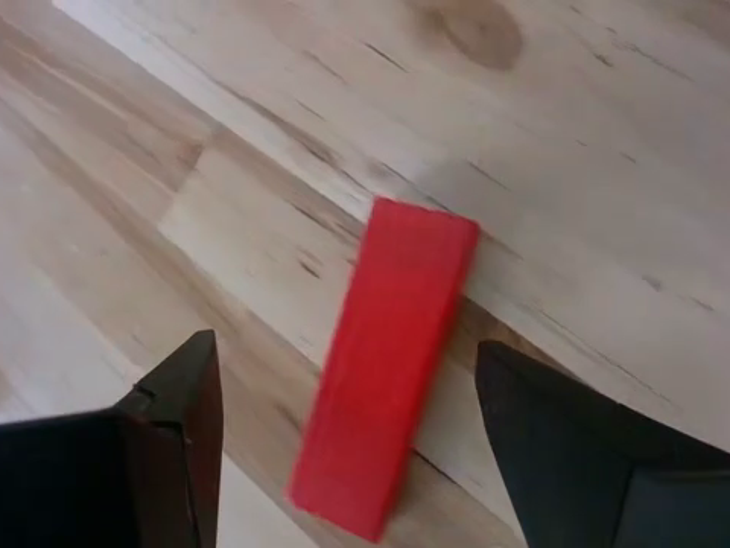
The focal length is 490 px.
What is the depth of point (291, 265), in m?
0.16
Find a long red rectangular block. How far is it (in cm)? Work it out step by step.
Pixel: (420, 241)
Opposite edges: (331, 519), (429, 210)
Apparent size = √((429 - 331)² + (519 - 210)²) = 324 px
Real size ≈ 8.7 cm
Distance from the camera = focal length × real size / apparent size = 490 × 8.7 / 324 = 13.2 cm
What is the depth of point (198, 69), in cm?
17.2
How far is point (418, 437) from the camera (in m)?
0.14
